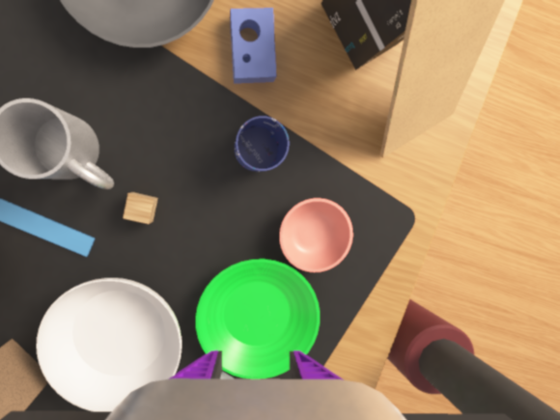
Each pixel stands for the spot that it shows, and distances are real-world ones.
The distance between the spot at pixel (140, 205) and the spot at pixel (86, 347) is 0.178 m.
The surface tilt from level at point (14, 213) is 0 degrees.
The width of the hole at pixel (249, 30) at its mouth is 0.022 m.
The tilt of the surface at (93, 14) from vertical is 46 degrees.
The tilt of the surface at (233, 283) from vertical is 56 degrees.
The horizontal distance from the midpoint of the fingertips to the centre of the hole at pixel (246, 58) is 0.196 m.
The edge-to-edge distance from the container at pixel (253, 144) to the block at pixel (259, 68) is 0.046 m.
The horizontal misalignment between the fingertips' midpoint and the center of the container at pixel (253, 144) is 0.109 m.
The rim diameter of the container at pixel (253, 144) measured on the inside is 0.048 m.
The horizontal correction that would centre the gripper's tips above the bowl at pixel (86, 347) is 0.163 m.
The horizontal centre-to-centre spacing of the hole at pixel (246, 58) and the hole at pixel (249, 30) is 0.027 m.
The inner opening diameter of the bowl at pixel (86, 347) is 0.144 m.
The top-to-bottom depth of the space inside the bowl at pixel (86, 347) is 0.036 m.
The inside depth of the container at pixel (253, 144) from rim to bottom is 0.055 m.
